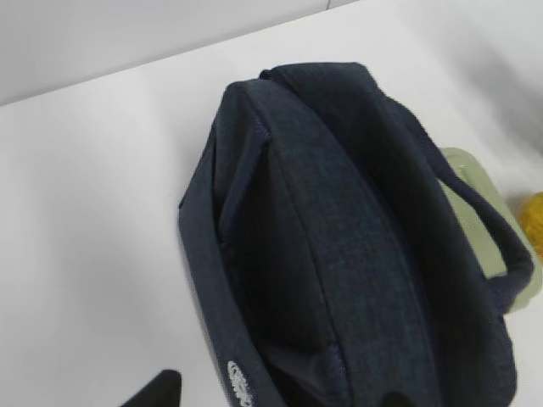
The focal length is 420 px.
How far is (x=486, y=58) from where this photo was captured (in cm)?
53.7

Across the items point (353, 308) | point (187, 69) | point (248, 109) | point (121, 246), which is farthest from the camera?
point (187, 69)

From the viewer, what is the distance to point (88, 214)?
378 millimetres

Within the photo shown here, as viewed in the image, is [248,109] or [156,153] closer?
[248,109]

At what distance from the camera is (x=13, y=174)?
0.384m

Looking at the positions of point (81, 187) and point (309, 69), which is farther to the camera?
point (81, 187)

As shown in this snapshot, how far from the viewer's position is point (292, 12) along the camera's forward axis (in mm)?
510

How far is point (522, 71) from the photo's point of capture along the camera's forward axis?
0.536m

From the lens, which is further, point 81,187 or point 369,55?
point 369,55

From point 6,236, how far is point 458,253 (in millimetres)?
354

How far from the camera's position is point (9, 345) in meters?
0.324

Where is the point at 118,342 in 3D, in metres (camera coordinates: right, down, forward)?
(-0.122, 0.122, 0.335)

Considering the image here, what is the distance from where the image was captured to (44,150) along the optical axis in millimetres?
399

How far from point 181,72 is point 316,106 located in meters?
0.263

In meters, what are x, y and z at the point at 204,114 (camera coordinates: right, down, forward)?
(-0.071, -0.080, 0.442)

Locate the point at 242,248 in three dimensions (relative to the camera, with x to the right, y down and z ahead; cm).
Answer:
(-1.8, 3.5, 25.2)

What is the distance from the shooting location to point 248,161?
0.225 metres

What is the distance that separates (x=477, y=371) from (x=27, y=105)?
434mm

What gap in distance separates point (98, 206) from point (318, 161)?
253 mm

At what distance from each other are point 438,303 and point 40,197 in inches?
13.45

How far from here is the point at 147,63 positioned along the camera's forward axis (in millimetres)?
459

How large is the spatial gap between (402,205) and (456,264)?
0.037 m

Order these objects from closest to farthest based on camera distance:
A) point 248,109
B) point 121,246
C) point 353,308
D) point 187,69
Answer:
point 353,308, point 248,109, point 121,246, point 187,69
